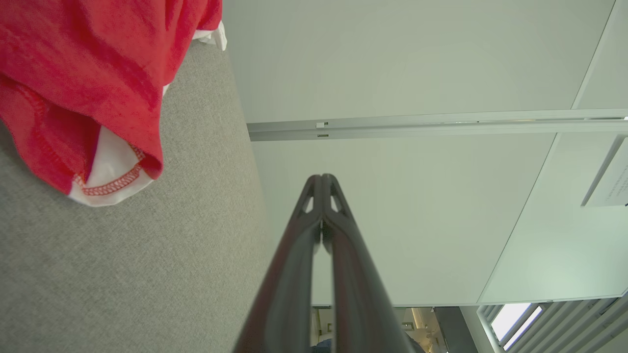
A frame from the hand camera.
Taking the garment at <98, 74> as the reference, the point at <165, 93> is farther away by 7.9cm.
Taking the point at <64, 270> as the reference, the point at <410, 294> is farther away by 104.4cm.
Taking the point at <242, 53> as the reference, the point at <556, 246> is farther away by 31.7cm.
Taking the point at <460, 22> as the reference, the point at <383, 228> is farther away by 38.5cm.
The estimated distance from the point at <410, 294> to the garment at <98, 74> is 137.7cm.
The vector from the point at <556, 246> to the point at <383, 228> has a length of 73.5cm.
